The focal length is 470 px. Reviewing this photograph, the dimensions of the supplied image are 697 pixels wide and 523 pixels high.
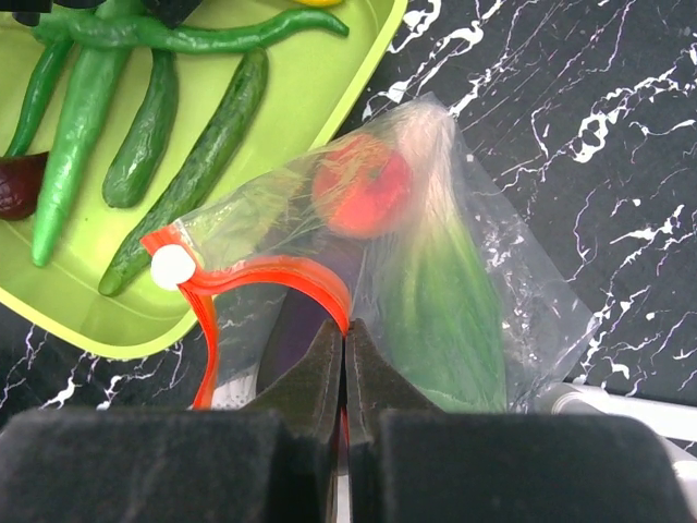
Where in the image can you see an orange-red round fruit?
(362,185)

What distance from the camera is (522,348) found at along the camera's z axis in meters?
0.368

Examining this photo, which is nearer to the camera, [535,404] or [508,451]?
[508,451]

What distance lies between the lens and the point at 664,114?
0.373 meters

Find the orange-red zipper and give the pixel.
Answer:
[259, 274]

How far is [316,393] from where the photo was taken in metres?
0.086

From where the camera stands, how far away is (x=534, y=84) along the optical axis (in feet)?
1.245

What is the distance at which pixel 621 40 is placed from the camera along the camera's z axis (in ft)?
1.237

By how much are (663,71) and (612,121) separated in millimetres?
57

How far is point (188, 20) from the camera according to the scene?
1.288ft

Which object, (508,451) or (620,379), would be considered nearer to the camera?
(508,451)

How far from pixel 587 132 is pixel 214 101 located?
30.3 cm

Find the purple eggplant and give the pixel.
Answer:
[296, 328]

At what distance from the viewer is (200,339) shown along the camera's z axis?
386 mm

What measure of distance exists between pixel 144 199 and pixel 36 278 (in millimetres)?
97

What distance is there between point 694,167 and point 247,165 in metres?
0.356

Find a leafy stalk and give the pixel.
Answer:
(448,316)

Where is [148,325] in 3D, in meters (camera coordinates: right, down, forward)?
(-0.149, 0.047, 0.350)

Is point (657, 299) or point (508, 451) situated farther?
point (657, 299)

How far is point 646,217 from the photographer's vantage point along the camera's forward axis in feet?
1.217

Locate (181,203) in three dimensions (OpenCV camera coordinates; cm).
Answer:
(-12.8, -4.5, 36.2)

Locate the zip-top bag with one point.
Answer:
(455,274)
